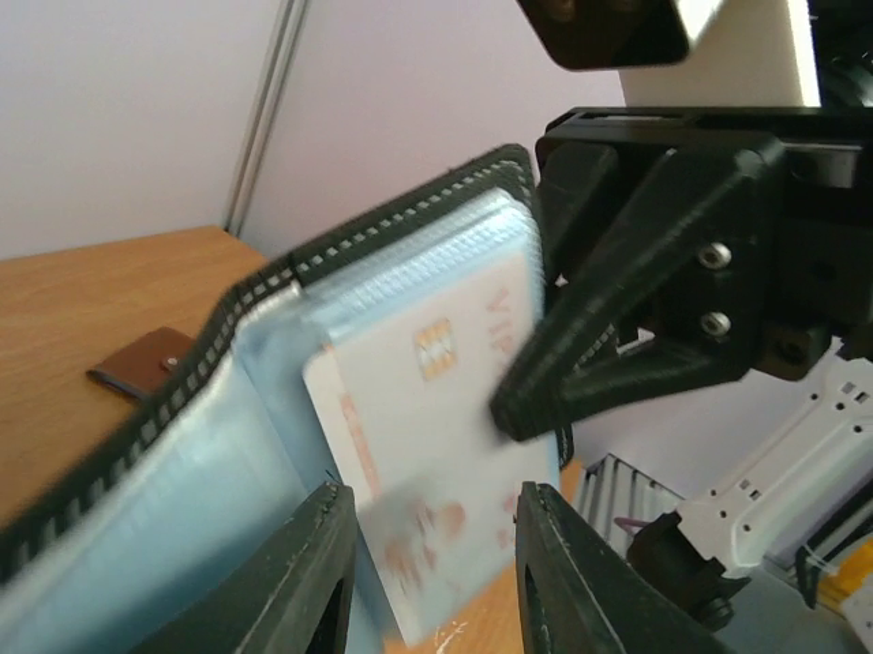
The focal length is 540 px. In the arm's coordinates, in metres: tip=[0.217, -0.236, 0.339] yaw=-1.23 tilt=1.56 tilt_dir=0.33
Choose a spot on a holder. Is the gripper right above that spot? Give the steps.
Holder: pixel (382, 232)
Where the gripper would land: (357, 645)
Error right in the image ≈ -0.026 m, after correcting for the viewing angle (in raw pixels, the point is right of the landing spot)
Error up in the image ≈ 0.027 m
Image right, in the arm's axes = (cos(yaw), sin(yaw)) = (cos(-1.23), sin(-1.23)) = (0.334, -0.942)
Image up, in the arm's axes = (-sin(yaw), cos(yaw)) = (0.942, 0.334)
Move = error right · image right + error up · image up = -0.026 · (0.334, -0.942) + 0.027 · (0.942, 0.334) = (0.017, 0.034) m
New position = tip + move = (0.217, -0.236) + (0.017, 0.034) = (0.234, -0.202) m
Length of the move = √(0.017² + 0.034²) = 0.038 m
Lined up (within 0.02 m)? 0.038 ≥ 0.02, so no
